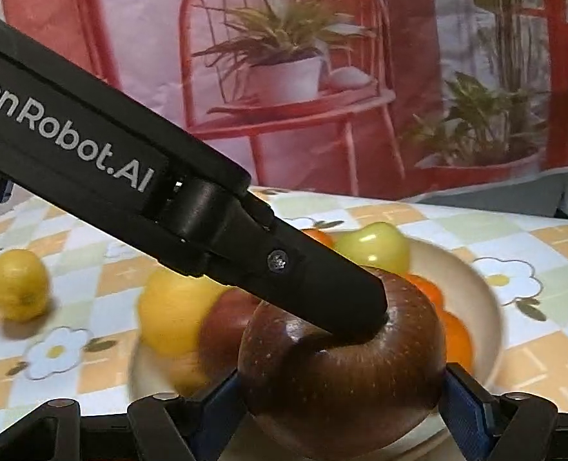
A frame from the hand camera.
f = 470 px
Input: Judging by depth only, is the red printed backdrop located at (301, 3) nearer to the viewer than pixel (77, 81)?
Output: No
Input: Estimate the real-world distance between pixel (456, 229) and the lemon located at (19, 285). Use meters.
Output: Best guess: 0.339 meters.
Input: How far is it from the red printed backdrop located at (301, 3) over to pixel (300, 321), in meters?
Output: Looks like 0.875 meters.
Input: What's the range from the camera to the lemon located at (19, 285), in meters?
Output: The camera is 0.324 meters from the lemon located at (19, 285).
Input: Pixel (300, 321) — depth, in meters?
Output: Its depth is about 0.118 meters.
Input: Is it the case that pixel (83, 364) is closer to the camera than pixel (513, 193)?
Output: Yes
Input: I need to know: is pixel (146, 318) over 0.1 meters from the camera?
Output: Yes
